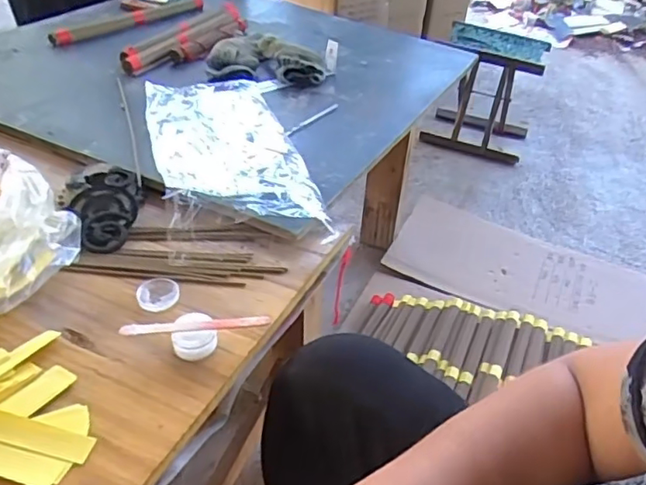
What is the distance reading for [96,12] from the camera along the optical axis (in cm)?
109.0

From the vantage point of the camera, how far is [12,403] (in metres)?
0.469

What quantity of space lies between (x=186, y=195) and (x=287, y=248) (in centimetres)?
11.7

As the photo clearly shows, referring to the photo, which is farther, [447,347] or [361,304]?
[361,304]

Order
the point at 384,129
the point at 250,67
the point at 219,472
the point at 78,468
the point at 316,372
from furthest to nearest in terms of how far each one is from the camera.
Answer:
the point at 250,67
the point at 384,129
the point at 219,472
the point at 316,372
the point at 78,468

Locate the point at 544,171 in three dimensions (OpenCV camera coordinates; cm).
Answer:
(63.7, -20.5, 157.8)

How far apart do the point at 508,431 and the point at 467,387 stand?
0.598 metres

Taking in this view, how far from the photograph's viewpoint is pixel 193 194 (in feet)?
2.011

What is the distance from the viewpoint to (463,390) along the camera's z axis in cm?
86.2

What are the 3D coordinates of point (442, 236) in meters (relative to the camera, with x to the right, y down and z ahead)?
(0.278, -0.014, 1.297)

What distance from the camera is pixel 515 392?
0.311 m

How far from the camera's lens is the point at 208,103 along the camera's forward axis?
31.32 inches

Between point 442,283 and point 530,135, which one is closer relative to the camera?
point 442,283

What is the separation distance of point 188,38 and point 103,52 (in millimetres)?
132

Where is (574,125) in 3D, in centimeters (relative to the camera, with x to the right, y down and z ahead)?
(82.6, -38.5, 179.0)

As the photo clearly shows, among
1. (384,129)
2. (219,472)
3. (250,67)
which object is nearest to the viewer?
(219,472)

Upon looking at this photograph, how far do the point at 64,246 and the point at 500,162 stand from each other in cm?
123.9

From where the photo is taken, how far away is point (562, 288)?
119.7 centimetres

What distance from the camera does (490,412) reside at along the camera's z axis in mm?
300

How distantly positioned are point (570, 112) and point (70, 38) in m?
1.528

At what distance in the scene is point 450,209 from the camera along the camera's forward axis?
1.370 meters

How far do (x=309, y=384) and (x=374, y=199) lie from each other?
2.544 ft

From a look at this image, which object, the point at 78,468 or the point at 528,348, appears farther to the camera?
the point at 528,348
